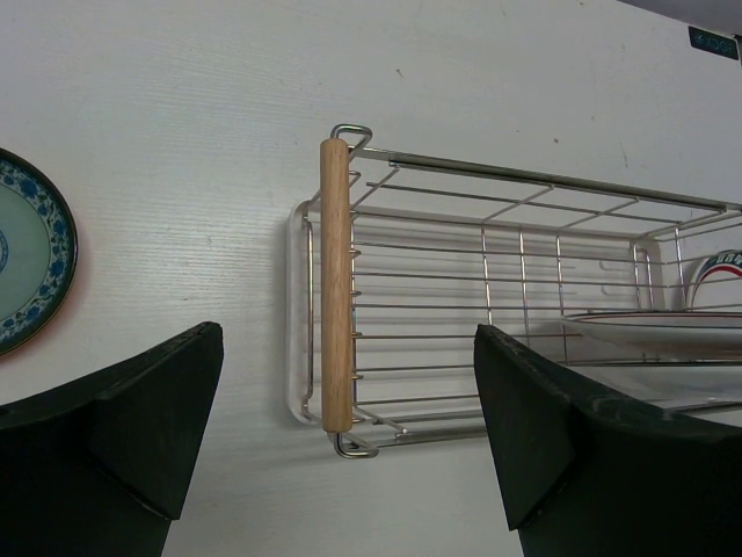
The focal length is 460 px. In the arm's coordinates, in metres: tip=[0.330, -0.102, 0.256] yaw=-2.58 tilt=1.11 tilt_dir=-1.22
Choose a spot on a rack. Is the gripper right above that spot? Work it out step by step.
Rack: at (348, 337)
Spot straight below the gripper: (243, 354)
Gap right in the picture ≈ 0.027 m
Gap up in the picture ≈ 0.005 m
Picture right, in the arm's axes = (cos(yaw), sin(yaw)) = (cos(-2.58), sin(-2.58)) = (-0.846, -0.533)
Picture up, in the arm's axes = (-sin(yaw), cos(yaw)) = (0.533, -0.846)
Move = gap right × picture right + gap up × picture up = 0.027 × (-0.846, -0.533) + 0.005 × (0.533, -0.846) = (-0.020, -0.019) m
Target = tip + move = (0.330, -0.102) + (-0.020, -0.019) = (0.310, -0.121) m
Distance to move = √((-0.020)² + (-0.019)²) = 0.028 m
Lined up (within 0.02 m)? 0.028 ≥ 0.02, so no
